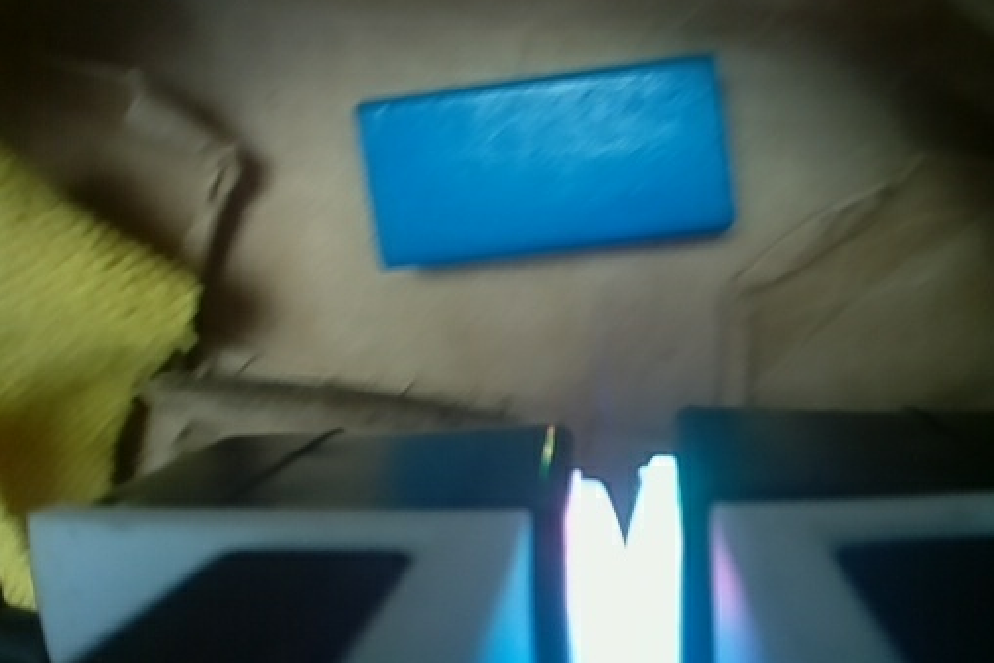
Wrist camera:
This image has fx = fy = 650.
A grasp on the blue block requires a jaw opening of about 0.028 m.
Along the camera's viewing axis, the blue block is 0.107 m out.
Based on the photo, the length of the blue block is estimated at 0.060 m.
